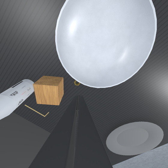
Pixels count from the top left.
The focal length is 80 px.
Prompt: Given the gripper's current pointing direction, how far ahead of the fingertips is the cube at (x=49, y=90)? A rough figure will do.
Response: 7 cm

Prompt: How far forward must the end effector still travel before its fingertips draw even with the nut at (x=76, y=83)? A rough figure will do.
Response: 12 cm

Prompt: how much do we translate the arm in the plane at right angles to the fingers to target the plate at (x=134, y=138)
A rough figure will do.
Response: 22 cm right, then 30 cm down

